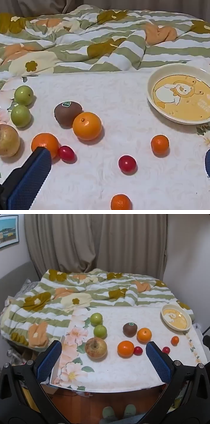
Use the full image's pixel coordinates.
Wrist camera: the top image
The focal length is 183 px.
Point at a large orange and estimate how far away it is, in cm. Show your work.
Position in the image: (87, 126)
Endpoints: (79, 113), (95, 139)
Span in pixels = √((95 - 79)² + (139 - 113)²) = 31 px
Real span ≈ 6.0 cm
Depth = focal length × real span / span in pixels = 183 × 6.0 / 31 = 35.4 cm
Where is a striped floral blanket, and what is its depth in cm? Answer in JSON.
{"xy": [67, 49], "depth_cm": 93.4}
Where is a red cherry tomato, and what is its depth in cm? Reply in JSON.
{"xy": [66, 153], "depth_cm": 32.2}
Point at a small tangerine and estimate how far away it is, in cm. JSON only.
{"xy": [159, 144], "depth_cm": 32.4}
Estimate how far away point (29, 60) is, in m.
0.84
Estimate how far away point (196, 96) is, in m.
0.43
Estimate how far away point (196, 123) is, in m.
0.35
